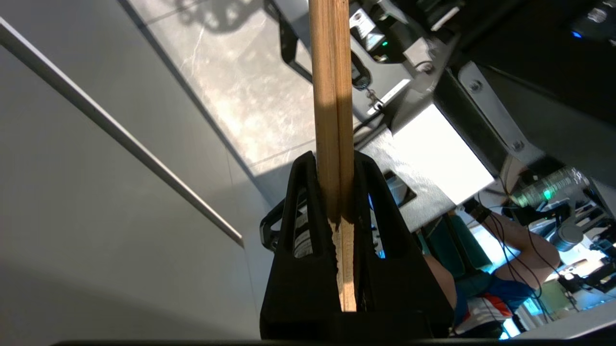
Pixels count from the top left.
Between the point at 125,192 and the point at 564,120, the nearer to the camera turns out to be the point at 564,120.
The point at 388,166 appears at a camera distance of 346 millimetres.
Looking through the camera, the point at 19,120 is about 298 millimetres away.
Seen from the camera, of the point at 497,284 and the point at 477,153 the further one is the point at 497,284.
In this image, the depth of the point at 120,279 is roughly 329 millimetres.
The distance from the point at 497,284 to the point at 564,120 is 1391 millimetres.
